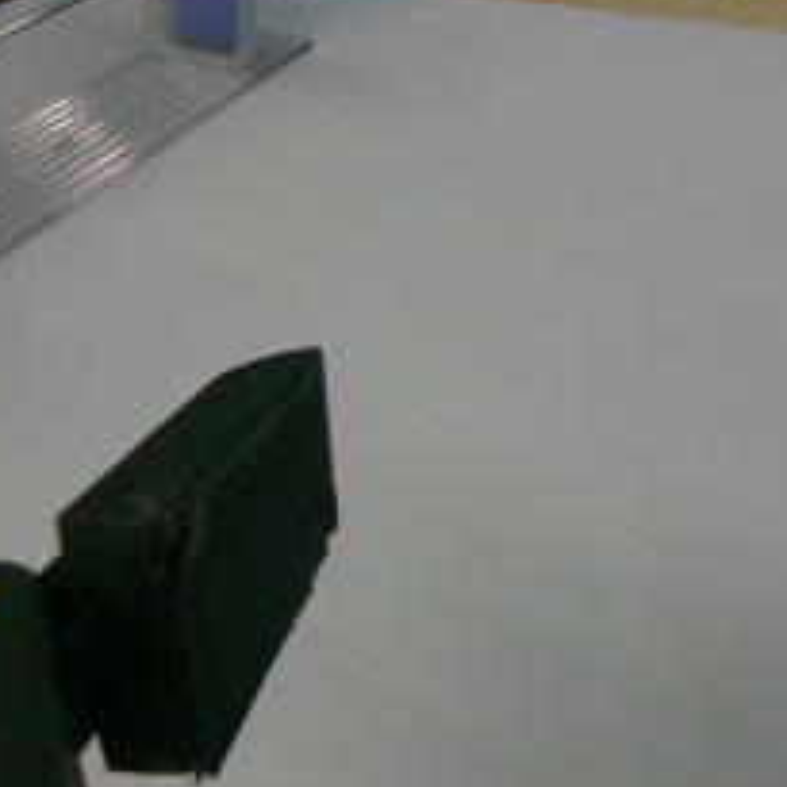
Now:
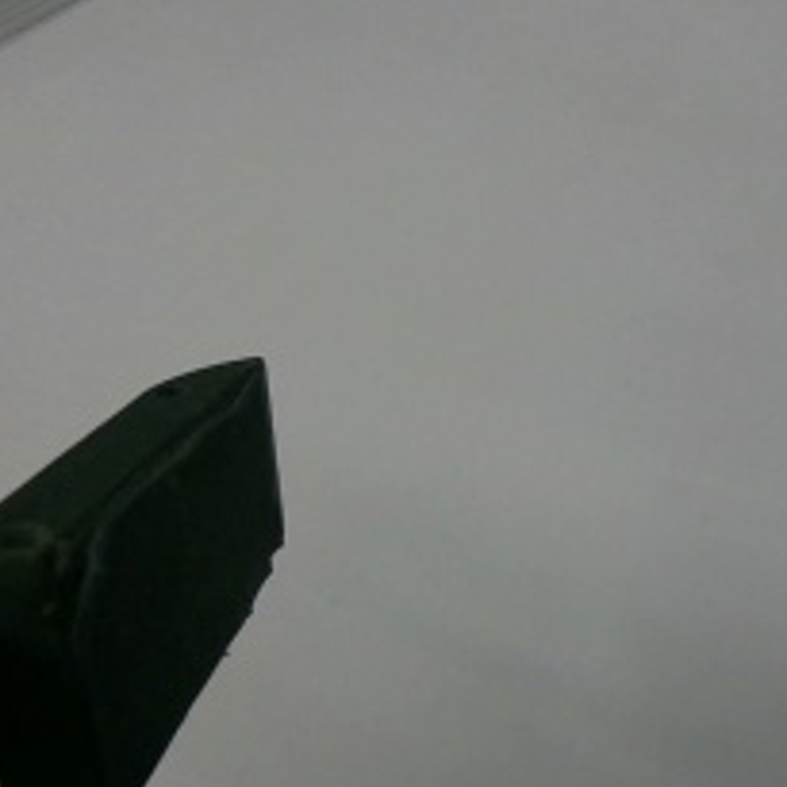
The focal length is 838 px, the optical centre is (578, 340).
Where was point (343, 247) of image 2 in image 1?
[522, 466]
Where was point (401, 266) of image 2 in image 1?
[596, 497]
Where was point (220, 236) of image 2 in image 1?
[372, 444]
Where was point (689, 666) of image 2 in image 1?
out of view
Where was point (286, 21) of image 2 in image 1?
[422, 145]
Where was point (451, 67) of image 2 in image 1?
[619, 206]
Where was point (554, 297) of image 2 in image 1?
out of view
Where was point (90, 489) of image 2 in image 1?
on the gripper
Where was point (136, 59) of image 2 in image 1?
[261, 197]
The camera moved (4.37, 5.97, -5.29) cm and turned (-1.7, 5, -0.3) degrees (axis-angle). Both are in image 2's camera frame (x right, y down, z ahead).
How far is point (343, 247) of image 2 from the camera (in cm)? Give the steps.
Match in image 1: (522, 466)
Lens distortion: small
Corrected for the turn = (522, 466) rotated by (1.7, -5, 0.3) degrees = (448, 441)
Disparity in y = 441 - 247 = 194 px
Pixels from centre = 441 - 340 = 101 px
Depth = (focal length * move down - pixels from centre * move ahead) / disparity = (838 * 5.97 - 101 * (-5.29)) / 194 = (5002.86 - (-534.29)) / 194 = 5537.15 / 194 = 28.5 cm
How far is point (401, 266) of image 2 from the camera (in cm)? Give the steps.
Match in image 1: (596, 497)
Lens distortion: small
Corrected for the turn = (596, 497) rotated by (1.7, -5, 0.3) degrees = (522, 472)
Disparity in y = 472 - 266 = 206 px
Pixels from centre = 472 - 340 = 132 px
Depth = (focal length * move down - pixels from centre * move ahead) / disparity = (838 * 5.97 - 132 * (-5.29)) / 206 = (5002.86 - (-698.28)) / 206 = 5701.14 / 206 = 27.7 cm
